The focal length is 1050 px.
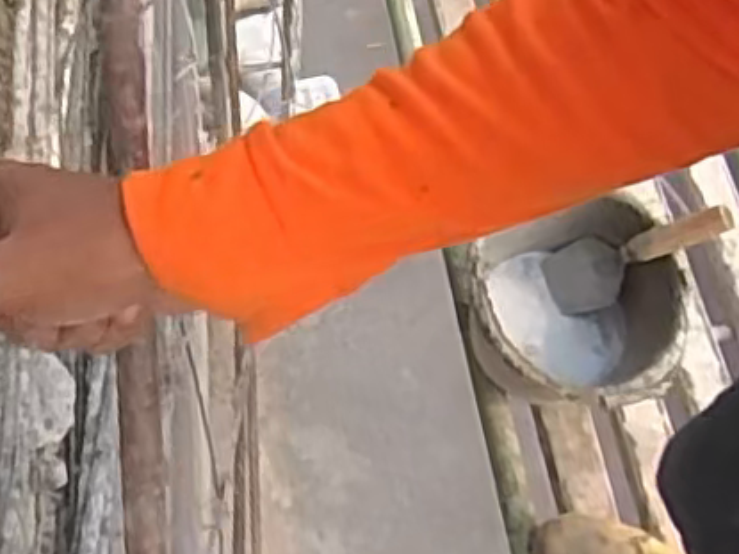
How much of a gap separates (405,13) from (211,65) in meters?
1.199

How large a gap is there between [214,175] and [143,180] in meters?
0.029

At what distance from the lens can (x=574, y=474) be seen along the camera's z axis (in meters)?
1.399

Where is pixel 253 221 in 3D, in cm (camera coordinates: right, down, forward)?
(-4.6, -2.3, 41.1)

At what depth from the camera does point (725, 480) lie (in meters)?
0.879

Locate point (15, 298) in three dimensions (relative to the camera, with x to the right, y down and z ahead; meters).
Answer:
(-0.136, 0.007, 0.402)

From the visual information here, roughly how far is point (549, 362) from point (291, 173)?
3.554ft

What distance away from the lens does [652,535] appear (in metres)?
1.351

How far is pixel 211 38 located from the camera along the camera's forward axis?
111.90 inches

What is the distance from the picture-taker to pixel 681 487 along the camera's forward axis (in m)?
0.923

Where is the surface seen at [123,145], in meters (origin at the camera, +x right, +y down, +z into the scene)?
(-0.117, -0.063, 0.488)

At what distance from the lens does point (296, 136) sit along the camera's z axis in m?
0.410

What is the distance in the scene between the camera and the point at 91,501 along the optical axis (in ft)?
3.127

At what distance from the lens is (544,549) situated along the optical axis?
131.9 cm

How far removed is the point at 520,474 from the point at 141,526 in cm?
95.1

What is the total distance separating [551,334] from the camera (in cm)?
144.1
